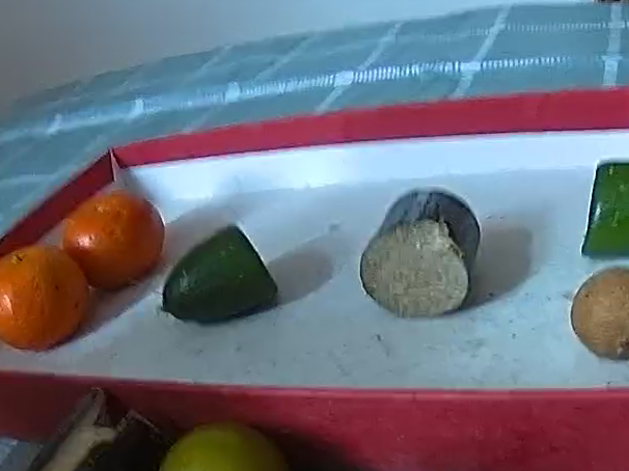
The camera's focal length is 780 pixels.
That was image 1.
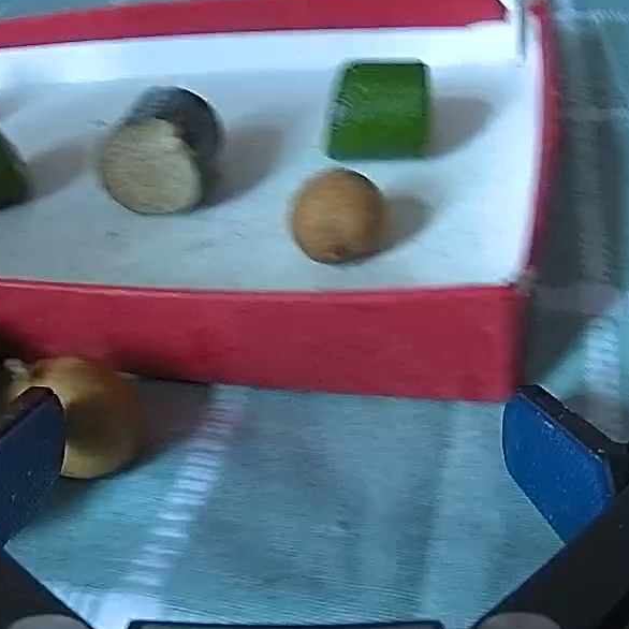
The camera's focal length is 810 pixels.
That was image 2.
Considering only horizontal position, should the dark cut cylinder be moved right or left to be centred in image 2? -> right
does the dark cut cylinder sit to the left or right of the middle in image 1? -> right
